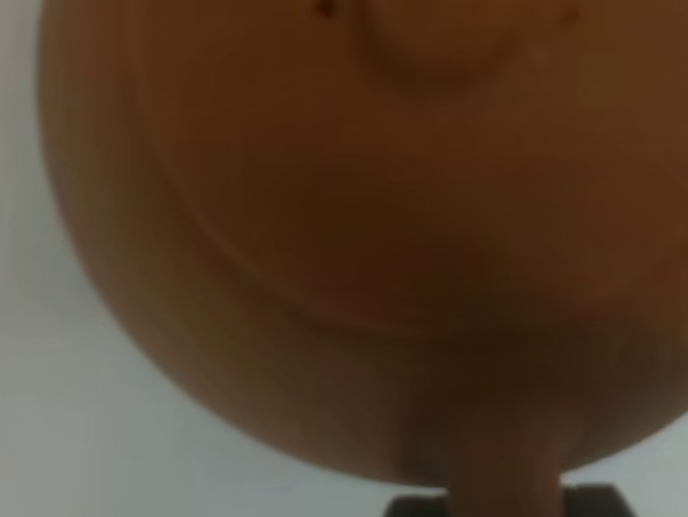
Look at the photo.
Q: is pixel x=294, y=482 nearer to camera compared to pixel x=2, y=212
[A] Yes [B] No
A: [B]
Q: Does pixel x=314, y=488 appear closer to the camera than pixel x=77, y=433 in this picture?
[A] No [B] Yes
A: [A]
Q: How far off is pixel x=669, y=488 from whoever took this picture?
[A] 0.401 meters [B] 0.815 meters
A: [A]
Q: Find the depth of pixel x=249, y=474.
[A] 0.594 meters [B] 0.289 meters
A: [B]
